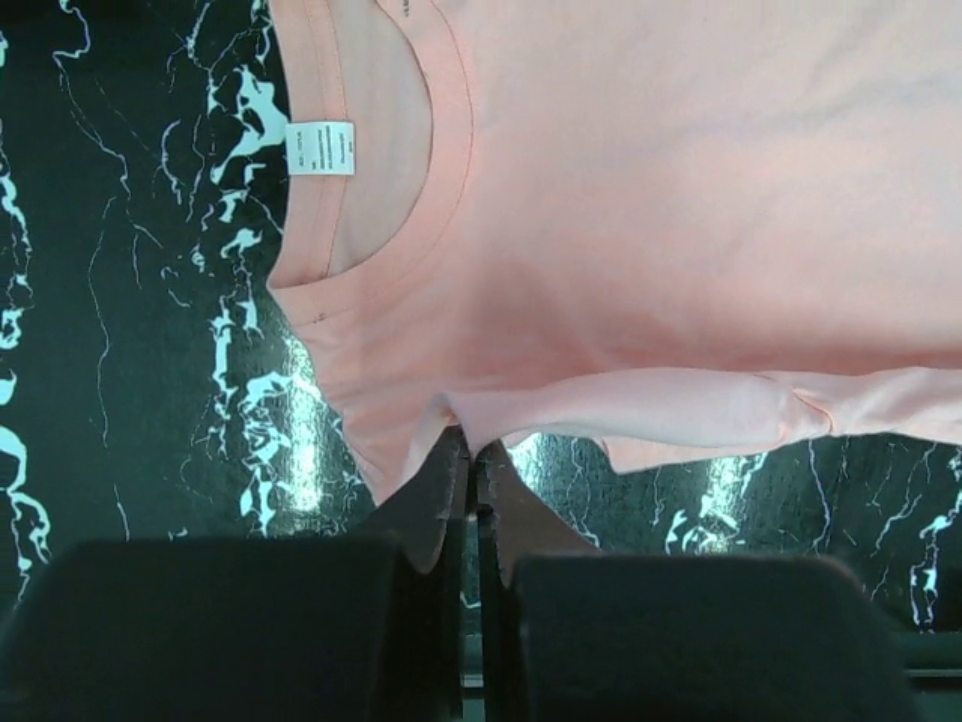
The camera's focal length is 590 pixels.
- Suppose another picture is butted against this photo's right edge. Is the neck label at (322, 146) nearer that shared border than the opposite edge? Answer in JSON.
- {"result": "no"}
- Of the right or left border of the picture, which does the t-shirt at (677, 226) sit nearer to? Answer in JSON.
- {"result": "right"}
